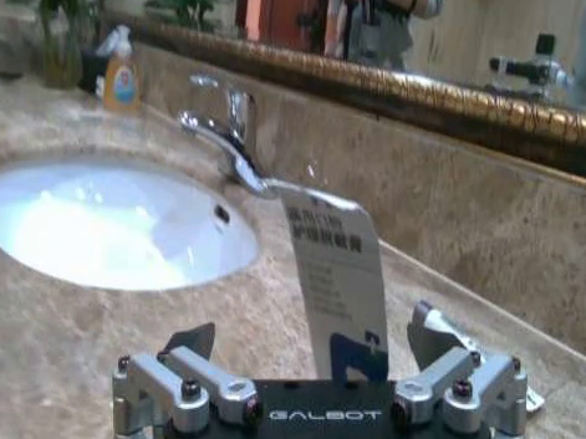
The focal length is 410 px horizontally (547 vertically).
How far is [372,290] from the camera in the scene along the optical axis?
19.8 centimetres

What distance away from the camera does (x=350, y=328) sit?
0.704 feet

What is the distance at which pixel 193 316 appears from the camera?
1.187 ft

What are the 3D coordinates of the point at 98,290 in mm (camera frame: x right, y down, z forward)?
(-175, 48, 365)

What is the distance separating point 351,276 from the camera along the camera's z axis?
8.00 inches

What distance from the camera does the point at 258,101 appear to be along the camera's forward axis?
30.51 inches

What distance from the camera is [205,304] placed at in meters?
0.38

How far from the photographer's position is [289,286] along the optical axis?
0.42 metres

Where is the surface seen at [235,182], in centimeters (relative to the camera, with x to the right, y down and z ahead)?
(-9.4, -4.6, 66.3)

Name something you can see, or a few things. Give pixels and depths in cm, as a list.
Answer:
- white printed packet (334, 271): 20.9 cm

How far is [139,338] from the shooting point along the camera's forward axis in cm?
32.6
